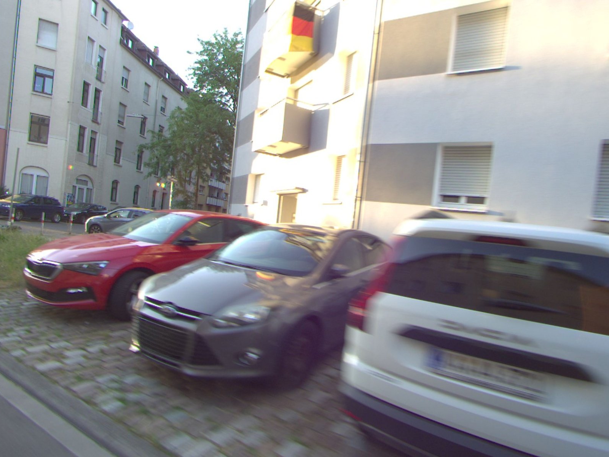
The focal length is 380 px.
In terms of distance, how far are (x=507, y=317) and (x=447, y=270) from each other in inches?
63.5

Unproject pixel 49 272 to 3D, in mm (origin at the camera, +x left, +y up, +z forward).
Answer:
(3068, -506, 4644)

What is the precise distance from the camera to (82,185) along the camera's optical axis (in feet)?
106

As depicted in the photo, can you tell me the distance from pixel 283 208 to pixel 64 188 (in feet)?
79.1

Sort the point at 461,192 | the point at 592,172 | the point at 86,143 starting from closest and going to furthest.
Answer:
1. the point at 592,172
2. the point at 461,192
3. the point at 86,143

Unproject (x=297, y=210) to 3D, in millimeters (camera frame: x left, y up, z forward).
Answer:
(261, 622, 13941)

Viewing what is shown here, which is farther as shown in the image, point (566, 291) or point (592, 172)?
point (592, 172)

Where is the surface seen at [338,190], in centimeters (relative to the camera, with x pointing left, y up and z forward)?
(-96, 104, 1060)

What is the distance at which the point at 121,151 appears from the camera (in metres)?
37.1

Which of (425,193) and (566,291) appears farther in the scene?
(425,193)

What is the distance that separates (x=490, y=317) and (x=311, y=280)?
1656 mm

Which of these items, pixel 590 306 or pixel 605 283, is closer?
pixel 605 283

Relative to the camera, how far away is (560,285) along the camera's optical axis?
175 cm

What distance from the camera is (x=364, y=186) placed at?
893 cm

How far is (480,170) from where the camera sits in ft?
25.6

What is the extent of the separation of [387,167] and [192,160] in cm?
1876

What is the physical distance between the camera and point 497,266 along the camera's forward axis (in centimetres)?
190

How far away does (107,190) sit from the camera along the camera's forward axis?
116 feet

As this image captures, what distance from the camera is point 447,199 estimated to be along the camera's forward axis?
8.38m

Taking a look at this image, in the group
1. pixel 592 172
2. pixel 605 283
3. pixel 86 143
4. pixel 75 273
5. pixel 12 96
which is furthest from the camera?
pixel 86 143

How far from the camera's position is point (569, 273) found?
1.75m

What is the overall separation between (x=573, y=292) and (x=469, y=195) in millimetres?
6626

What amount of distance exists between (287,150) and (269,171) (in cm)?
223
